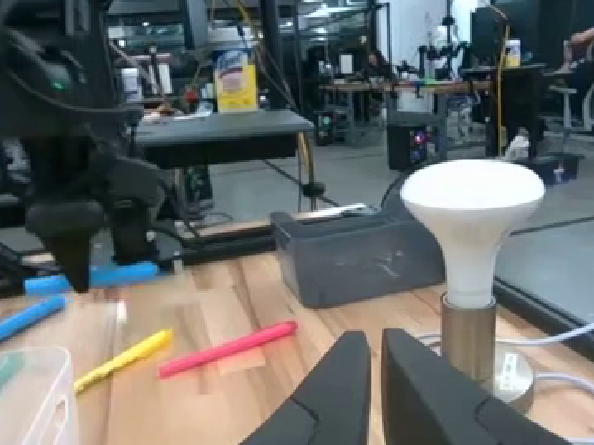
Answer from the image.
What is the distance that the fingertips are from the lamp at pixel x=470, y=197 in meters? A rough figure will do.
0.25 meters

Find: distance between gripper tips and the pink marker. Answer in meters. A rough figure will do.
0.42 meters

